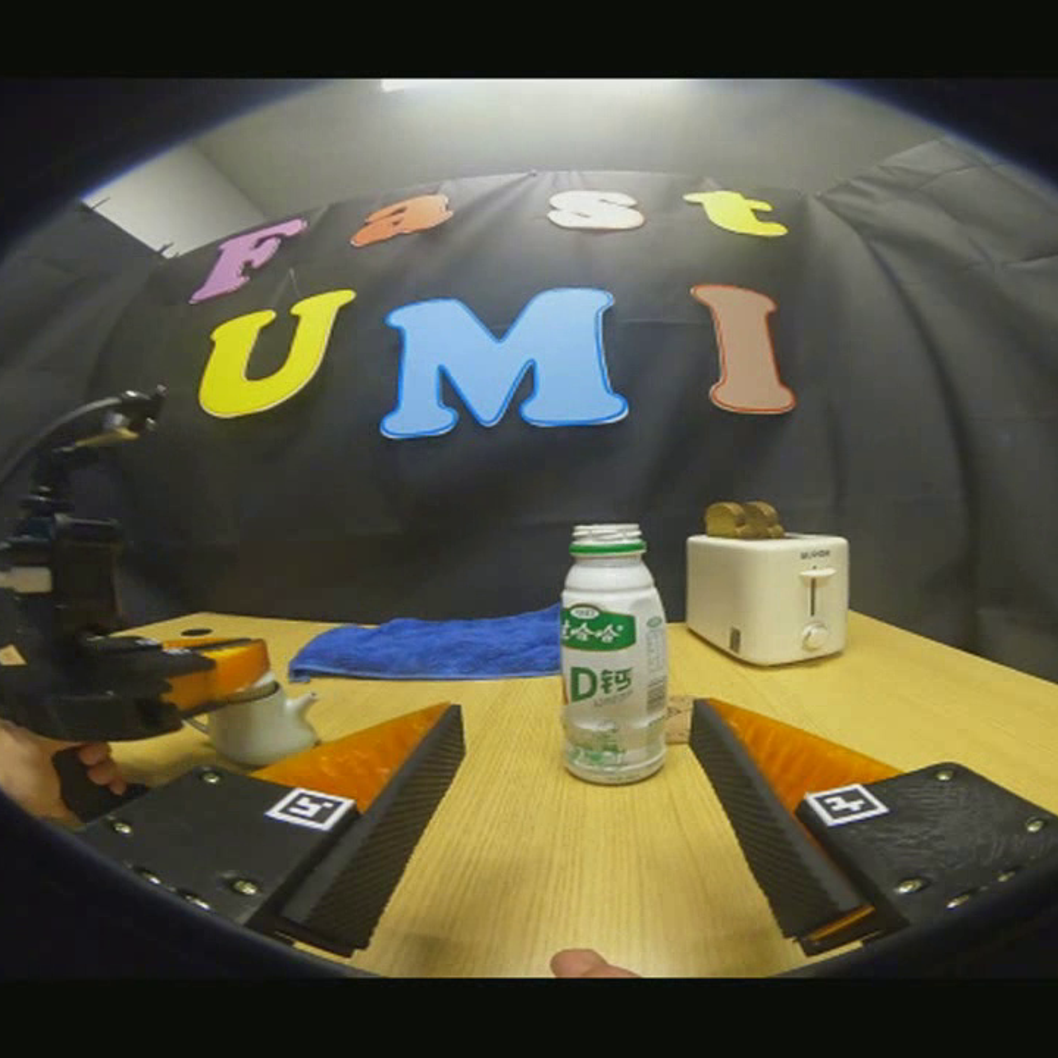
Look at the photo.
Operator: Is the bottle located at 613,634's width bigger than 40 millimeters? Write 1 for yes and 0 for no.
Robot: 1
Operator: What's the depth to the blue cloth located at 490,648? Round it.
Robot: I'd estimate 47 centimeters.
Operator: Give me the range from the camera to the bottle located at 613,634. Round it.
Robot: Around 22 centimeters.
